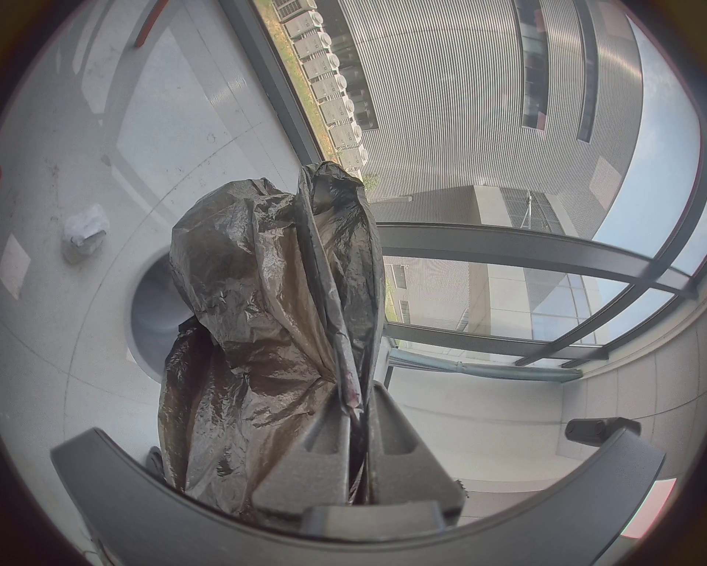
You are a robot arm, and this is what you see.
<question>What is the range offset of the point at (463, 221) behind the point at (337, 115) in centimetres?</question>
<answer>25.9 cm</answer>
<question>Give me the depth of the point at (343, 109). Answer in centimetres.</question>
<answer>53.7 cm</answer>
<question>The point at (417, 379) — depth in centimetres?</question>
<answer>253.9 cm</answer>
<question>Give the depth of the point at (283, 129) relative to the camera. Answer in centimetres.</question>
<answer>56.3 cm</answer>
